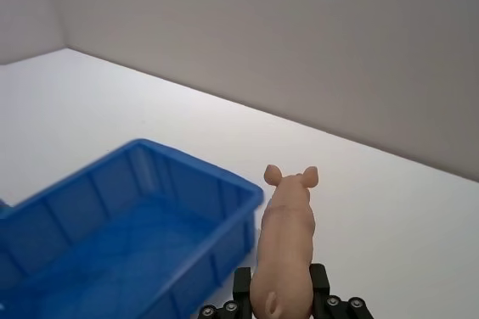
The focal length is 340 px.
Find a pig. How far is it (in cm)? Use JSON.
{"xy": [282, 288], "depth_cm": 15.0}
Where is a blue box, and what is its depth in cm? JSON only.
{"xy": [117, 251], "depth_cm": 34.4}
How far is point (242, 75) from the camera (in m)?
0.571
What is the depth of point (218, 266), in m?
0.295
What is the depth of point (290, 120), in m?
0.564
